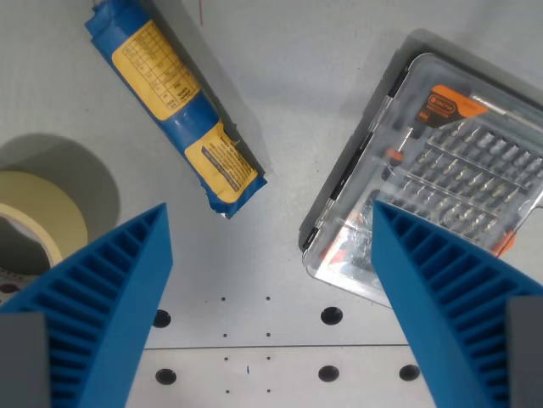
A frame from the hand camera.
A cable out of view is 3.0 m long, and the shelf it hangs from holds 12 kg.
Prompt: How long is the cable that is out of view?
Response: The cable is 3.0 m long.

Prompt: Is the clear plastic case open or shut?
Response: Shut

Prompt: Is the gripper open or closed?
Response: The gripper is open.

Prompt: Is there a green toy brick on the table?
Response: No, there is no green toy brick on the table.

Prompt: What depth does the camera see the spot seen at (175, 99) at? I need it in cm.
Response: 31.4 centimeters.

